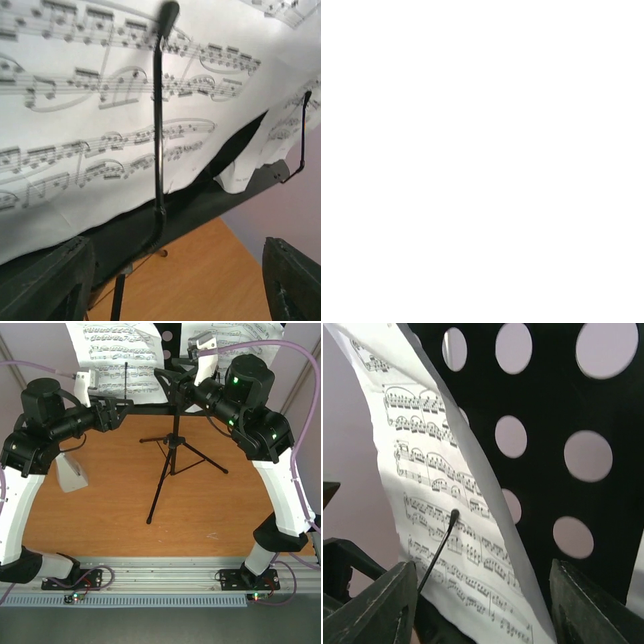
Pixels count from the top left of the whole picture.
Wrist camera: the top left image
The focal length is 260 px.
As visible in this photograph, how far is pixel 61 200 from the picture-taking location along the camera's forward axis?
0.121 m

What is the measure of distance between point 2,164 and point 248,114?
15.1 cm

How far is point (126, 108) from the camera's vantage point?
111 mm

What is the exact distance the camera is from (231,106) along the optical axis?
162 millimetres

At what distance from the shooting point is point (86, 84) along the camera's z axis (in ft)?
0.299

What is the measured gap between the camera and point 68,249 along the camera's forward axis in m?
0.081

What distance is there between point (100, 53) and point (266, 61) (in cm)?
10.1

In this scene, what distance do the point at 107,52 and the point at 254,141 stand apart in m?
0.160

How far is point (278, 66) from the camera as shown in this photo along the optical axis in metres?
0.153

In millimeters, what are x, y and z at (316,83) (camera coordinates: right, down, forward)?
(160, -79, 257)

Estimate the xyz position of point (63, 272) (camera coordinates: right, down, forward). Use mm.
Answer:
(-26, 31, 73)

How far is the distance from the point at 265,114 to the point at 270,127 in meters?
0.036

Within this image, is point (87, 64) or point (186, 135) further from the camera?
point (186, 135)

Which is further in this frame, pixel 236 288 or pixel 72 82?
pixel 236 288

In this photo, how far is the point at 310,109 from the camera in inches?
11.89

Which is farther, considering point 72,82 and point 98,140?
point 98,140

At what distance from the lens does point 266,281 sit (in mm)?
89
